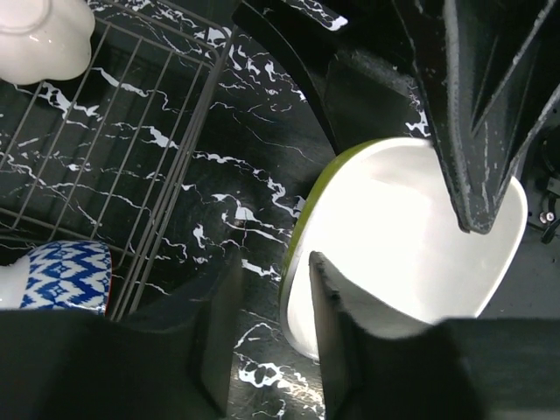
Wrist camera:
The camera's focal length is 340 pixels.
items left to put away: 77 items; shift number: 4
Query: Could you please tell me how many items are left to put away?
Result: 77 items
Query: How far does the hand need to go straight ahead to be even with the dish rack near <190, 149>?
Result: 18.7 cm.
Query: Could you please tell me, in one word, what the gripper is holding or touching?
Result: Dish
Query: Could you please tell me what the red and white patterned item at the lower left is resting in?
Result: It's blue and white, in a wire rack.
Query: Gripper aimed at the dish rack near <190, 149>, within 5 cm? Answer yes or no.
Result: No.
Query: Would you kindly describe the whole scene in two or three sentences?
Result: A metal wire rack with a couple of pieces of crockery in it sits on the left, over a black surface with white marble-like veining. On the right, black gripper parts come in from the top, and dark, blurry fingers are visible along the bottom.
